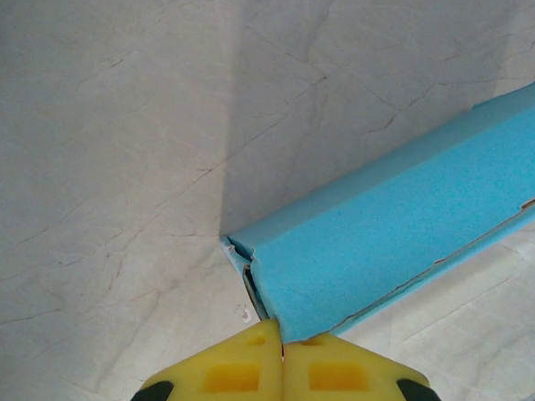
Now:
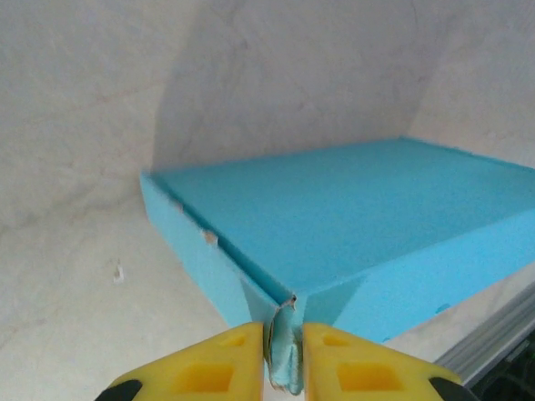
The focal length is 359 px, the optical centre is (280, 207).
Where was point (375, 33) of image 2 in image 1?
[468, 8]
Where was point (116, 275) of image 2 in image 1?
[245, 317]
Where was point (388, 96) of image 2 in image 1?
[492, 78]
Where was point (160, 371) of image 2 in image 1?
on the gripper
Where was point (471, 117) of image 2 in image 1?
out of view
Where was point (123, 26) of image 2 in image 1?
[212, 99]
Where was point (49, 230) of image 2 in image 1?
[189, 289]
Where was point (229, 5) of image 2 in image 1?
[302, 41]
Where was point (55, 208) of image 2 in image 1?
[191, 270]
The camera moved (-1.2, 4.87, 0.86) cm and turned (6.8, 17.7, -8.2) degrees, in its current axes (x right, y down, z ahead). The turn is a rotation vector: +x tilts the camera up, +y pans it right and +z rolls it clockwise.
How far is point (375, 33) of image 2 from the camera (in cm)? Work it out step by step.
Same point in image 1: (468, 8)
Lens distortion: small
Without the rotation = (468, 8) rotated by (-6.8, -17.7, 8.2) degrees = (356, 95)
Disparity in y = 95 - 33 = 62 px
Pixels from centre = 95 - 207 = -112 px
Depth = (focal length × move down - pixels from centre × move ahead) / disparity = (359 × 4.87 - (-112) × 0.86) / 62 = (1748.33 - (-96.32)) / 62 = 1844.65 / 62 = 29.8 cm
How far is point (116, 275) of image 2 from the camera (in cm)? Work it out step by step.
Same point in image 1: (245, 317)
Lens distortion: small
Without the rotation = (245, 317) rotated by (-6.8, -17.7, 8.2) degrees = (99, 363)
Disparity in y = 363 - 275 = 88 px
Pixels from centre = 363 - 207 = 156 px
Depth = (focal length × move down - pixels from centre × move ahead) / disparity = (359 × 4.87 - 156 × 0.86) / 88 = (1748.33 - 134.16) / 88 = 1614.17 / 88 = 18.3 cm
